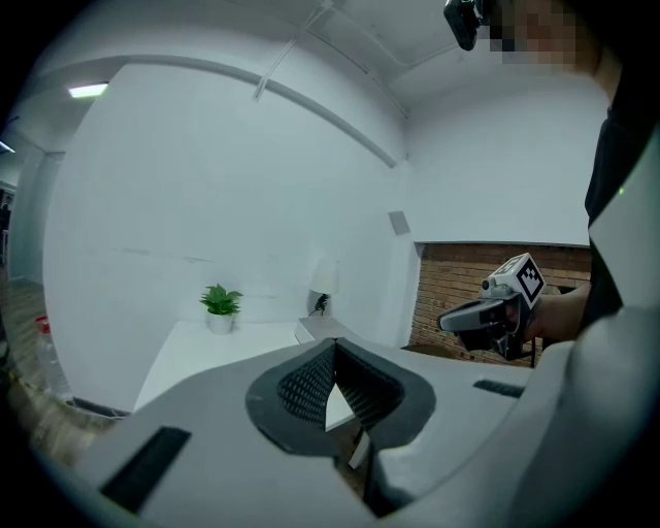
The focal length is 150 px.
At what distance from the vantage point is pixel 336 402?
13.01 inches

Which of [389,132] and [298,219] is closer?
[298,219]

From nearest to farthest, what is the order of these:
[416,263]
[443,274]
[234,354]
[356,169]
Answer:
[234,354]
[356,169]
[443,274]
[416,263]

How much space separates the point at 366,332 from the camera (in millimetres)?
1236

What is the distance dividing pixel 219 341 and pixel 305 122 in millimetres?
1286

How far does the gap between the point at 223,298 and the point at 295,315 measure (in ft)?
1.386

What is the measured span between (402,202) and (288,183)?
112.5cm

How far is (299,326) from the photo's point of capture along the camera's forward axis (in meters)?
0.660

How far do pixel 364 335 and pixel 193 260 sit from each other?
127.5cm

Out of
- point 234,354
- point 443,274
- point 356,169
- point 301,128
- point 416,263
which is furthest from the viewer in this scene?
point 416,263

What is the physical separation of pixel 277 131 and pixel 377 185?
0.863 meters

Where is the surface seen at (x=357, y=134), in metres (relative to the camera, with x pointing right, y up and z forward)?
(0.205, 1.000, 1.011)

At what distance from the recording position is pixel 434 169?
115.9 cm

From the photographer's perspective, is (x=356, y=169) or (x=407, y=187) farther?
(x=407, y=187)

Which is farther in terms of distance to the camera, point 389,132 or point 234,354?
point 389,132

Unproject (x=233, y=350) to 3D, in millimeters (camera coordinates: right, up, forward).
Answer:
(-356, -323, 471)

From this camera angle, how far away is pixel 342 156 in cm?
98.4

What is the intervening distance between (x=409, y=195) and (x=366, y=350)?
1628 mm

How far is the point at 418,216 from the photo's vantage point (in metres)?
1.275

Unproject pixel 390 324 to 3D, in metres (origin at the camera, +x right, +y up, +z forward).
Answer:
(0.533, -0.562, 1.299)

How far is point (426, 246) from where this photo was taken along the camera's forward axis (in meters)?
1.340

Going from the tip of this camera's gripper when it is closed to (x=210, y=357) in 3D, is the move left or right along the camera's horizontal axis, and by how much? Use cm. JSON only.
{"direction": "left", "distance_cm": 40.6}

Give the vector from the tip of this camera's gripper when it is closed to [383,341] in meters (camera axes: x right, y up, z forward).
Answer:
(0.473, -0.687, 1.201)

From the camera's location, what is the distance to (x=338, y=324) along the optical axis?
712 millimetres

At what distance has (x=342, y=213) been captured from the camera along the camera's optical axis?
1.015m

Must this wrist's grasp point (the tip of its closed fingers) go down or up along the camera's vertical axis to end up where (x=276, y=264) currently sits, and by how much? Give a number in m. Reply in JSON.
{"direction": "up", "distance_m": 0.041}

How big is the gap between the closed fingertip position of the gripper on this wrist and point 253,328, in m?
0.729
